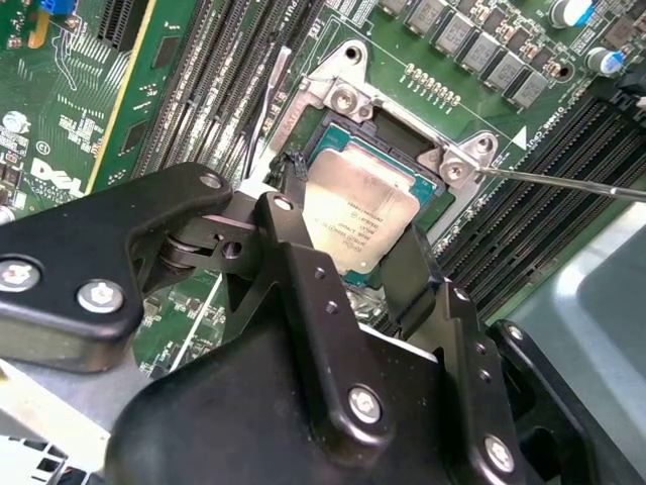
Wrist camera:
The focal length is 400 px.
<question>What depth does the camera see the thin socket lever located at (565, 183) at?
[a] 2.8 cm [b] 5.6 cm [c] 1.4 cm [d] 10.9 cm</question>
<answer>d</answer>
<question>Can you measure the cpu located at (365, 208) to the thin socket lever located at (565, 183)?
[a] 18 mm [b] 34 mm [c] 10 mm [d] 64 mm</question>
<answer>d</answer>
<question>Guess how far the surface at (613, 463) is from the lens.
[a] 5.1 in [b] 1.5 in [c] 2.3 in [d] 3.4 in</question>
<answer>d</answer>
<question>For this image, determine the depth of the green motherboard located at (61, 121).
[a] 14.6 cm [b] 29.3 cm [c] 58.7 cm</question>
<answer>a</answer>
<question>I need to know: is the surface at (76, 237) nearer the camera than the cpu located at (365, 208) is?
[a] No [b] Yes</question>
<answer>b</answer>
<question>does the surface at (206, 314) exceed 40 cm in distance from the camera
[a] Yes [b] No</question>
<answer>b</answer>
